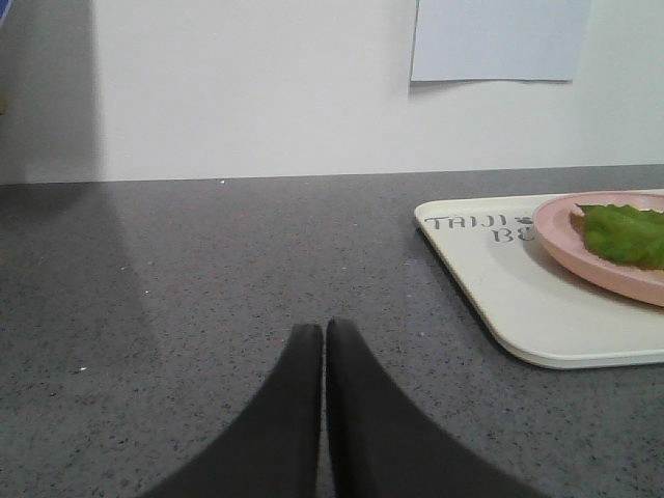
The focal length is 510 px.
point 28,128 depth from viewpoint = 636 mm
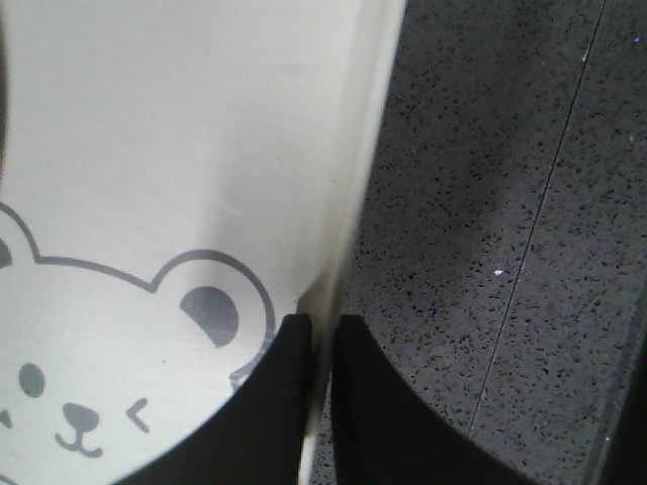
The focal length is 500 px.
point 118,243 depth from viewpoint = 138 mm
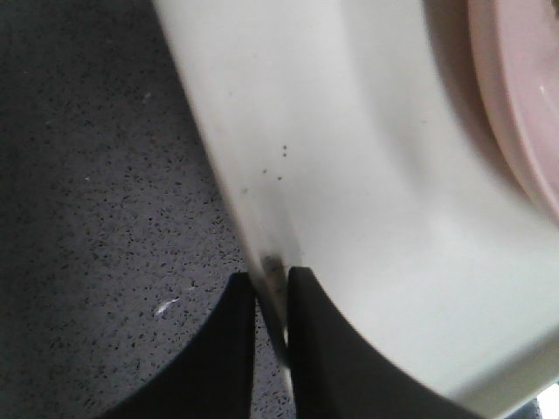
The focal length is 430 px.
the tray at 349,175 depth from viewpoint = 138 mm
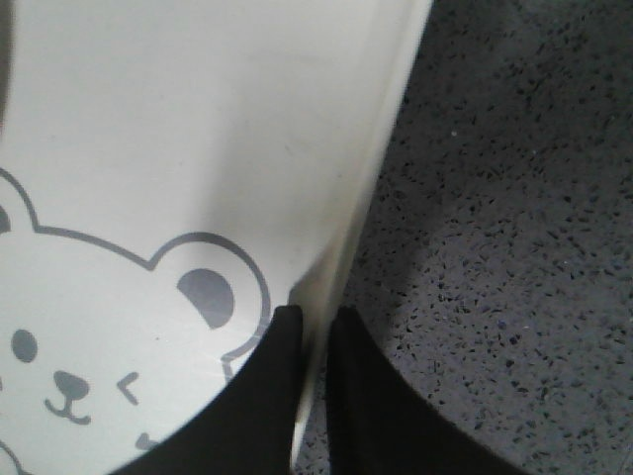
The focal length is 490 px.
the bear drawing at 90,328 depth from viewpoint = 166 mm
